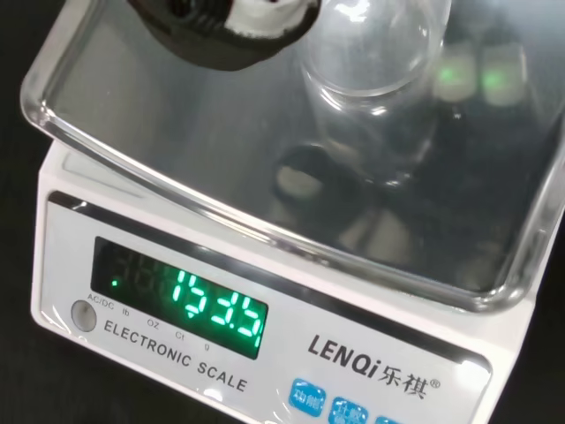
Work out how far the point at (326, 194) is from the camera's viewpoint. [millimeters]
I'd estimate 178 mm.

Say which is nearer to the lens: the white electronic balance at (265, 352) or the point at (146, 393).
Pretty sure it's the white electronic balance at (265, 352).

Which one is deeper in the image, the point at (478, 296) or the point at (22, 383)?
That's the point at (22, 383).

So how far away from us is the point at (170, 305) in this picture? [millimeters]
That's 214 mm.

